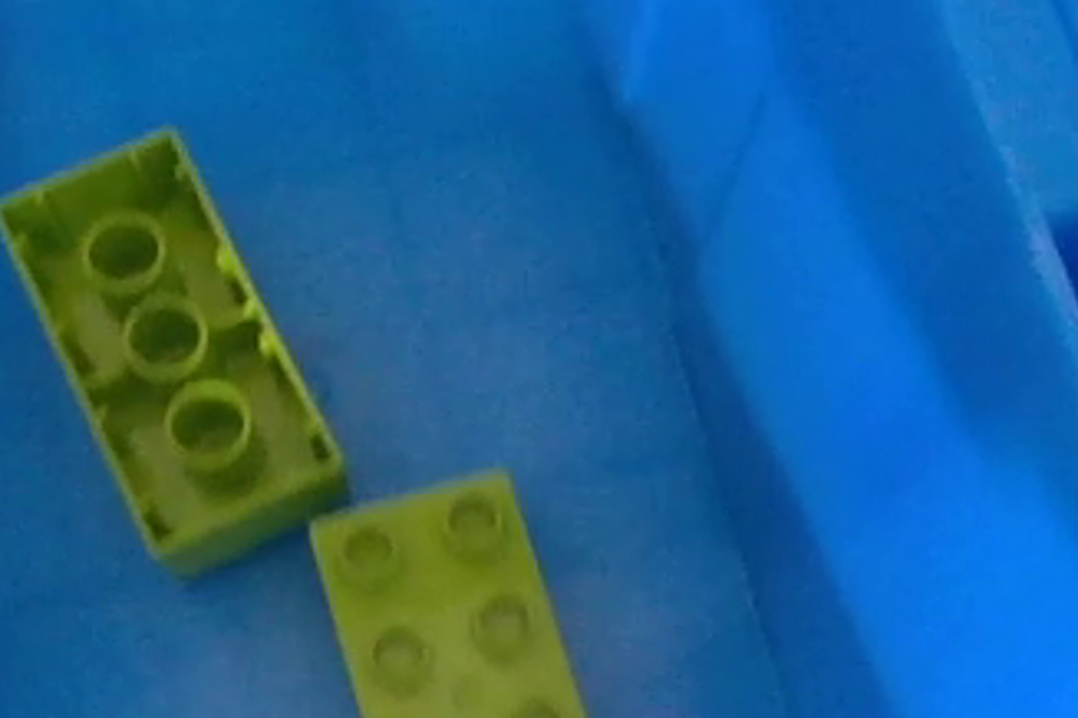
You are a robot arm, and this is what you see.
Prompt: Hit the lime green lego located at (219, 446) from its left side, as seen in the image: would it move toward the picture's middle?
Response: yes

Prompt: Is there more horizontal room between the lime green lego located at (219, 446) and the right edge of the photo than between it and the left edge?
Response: yes

